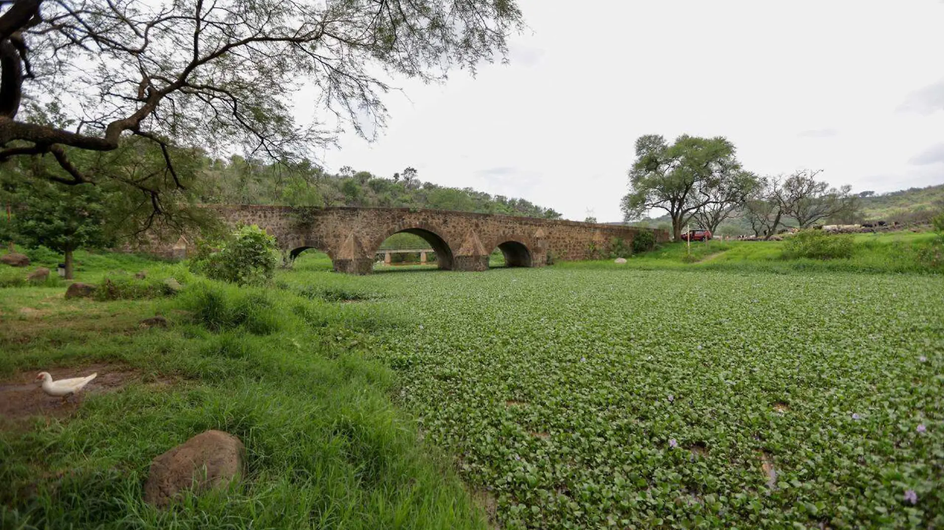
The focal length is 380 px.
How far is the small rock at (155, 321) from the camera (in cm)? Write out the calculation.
Endpoints: (139, 322), (167, 323)
Real span ≈ 32.9 cm
Apparent span = √((167 - 139)² + (323 - 322)²) = 28 px
Depth = focal length × real span / apparent span = 380 × 32.9 / 28 = 446.5 cm
